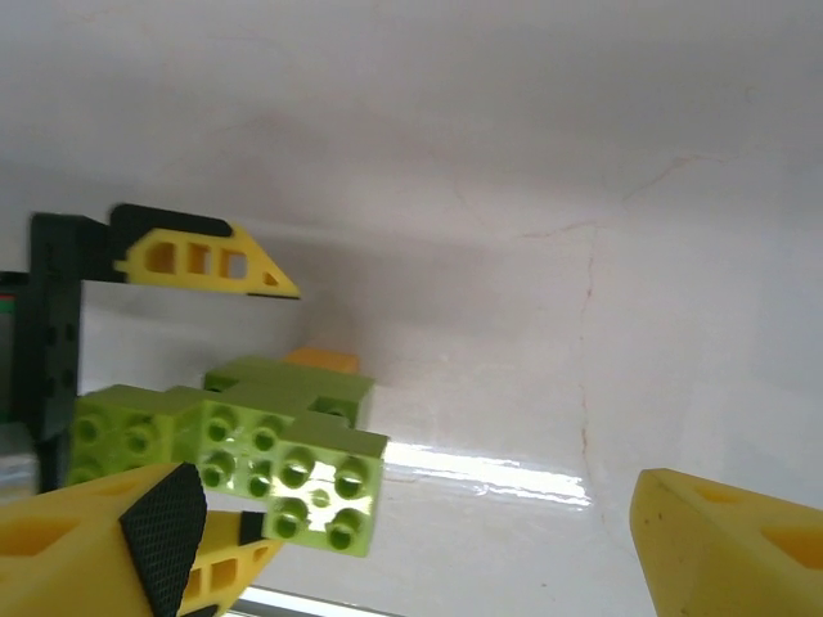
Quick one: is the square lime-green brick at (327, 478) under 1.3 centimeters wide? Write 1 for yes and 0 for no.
0
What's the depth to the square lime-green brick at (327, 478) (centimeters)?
Looks like 14.9 centimeters.
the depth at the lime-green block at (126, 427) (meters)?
Around 0.153 meters.
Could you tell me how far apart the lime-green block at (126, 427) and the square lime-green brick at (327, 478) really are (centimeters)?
Approximately 6.4 centimeters.
